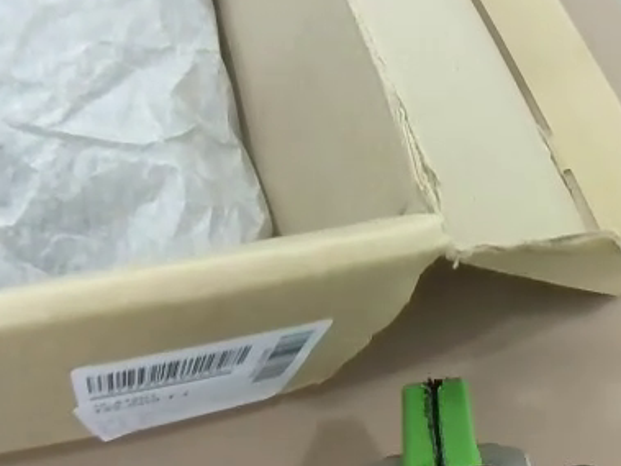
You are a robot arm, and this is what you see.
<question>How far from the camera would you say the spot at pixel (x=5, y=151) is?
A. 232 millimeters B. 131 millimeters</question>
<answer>B. 131 millimeters</answer>
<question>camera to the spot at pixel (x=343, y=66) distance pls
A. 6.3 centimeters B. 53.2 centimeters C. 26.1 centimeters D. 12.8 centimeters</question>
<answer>D. 12.8 centimeters</answer>
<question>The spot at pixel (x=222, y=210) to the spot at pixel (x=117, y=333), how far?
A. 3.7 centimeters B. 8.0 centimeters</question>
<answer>B. 8.0 centimeters</answer>
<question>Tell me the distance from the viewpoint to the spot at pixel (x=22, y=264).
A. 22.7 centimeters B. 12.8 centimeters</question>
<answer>B. 12.8 centimeters</answer>
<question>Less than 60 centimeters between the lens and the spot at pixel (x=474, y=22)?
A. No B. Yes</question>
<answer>B. Yes</answer>
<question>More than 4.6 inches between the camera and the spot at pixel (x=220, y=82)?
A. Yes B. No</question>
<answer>A. Yes</answer>
